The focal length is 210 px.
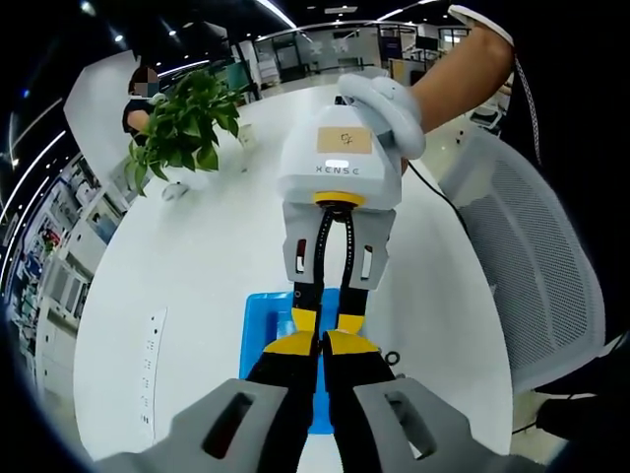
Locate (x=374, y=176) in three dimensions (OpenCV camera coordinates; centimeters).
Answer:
(2.5, -2.7, 8.8)

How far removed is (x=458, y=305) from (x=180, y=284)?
0.490m

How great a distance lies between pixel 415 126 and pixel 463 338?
0.265 m

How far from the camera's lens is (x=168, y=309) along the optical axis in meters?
0.312

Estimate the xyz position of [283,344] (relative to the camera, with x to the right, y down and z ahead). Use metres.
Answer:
(-0.017, 0.052, 0.091)

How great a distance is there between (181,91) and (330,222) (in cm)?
58.3

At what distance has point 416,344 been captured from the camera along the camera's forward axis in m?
0.218

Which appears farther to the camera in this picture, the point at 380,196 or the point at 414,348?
the point at 414,348

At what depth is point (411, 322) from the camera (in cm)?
23.8

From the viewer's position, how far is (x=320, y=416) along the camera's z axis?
17.9cm

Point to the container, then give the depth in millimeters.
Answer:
(257, 326), 243 millimeters

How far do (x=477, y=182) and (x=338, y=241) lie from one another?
0.310 metres

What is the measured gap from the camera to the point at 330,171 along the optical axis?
0.090 metres

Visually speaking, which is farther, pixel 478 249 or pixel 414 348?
pixel 478 249

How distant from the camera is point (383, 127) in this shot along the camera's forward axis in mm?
93

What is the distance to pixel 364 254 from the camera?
158mm

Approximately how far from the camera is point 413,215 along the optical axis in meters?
0.349
